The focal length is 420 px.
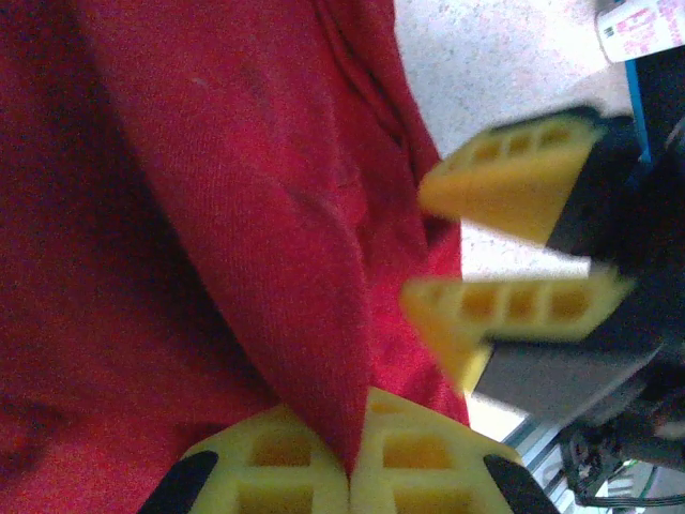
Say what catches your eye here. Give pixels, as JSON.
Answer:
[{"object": "red cloth", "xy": [214, 214]}]

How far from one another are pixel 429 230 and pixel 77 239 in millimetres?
171

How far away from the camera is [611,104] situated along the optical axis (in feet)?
1.652

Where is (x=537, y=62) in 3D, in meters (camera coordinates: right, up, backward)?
(0.185, 0.183, -0.391)

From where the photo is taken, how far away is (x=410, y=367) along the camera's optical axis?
22.0 centimetres

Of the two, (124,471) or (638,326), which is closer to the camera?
(638,326)

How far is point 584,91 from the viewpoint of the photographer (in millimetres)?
455

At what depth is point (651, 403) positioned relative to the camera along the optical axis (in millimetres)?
122

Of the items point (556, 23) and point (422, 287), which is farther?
point (556, 23)

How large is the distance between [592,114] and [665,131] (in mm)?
584

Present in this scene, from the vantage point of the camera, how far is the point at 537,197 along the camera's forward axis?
15.9 centimetres

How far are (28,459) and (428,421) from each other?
12.4 cm

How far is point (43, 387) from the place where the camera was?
120 mm

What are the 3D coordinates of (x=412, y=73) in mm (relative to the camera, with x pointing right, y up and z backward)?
(47, 122, -277)

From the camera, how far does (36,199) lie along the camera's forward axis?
12.5 centimetres

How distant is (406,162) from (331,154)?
59mm

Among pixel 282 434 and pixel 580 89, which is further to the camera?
pixel 580 89

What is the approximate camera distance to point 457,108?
12.01 inches
